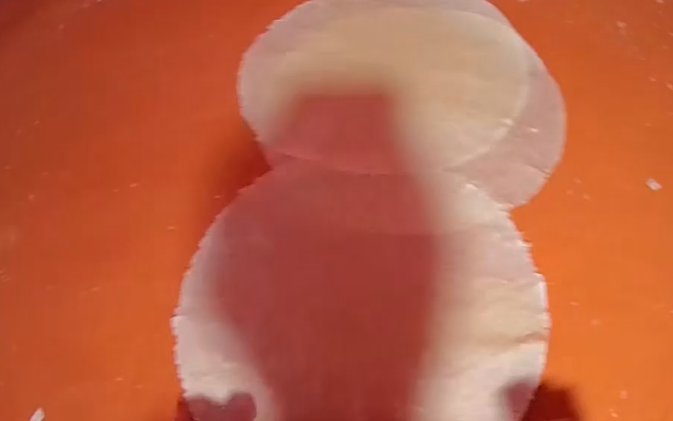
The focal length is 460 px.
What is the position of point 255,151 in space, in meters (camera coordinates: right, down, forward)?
(-0.095, -0.072, 0.537)

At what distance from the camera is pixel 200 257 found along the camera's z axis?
482 mm

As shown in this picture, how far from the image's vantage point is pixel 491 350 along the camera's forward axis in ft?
1.312

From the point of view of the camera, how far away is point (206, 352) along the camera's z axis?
17.04 inches

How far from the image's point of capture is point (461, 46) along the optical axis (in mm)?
588

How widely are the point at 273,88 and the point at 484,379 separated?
0.430 metres

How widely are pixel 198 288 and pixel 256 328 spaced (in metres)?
0.080

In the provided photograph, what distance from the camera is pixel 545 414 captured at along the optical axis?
36.5cm

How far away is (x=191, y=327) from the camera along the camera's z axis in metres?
0.447

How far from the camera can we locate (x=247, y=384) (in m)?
0.412

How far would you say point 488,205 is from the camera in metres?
0.473

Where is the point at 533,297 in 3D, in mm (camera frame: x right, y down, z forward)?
(194, 81, 419)

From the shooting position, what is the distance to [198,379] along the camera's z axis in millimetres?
423

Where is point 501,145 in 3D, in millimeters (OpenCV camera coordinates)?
(186, -82, 510)
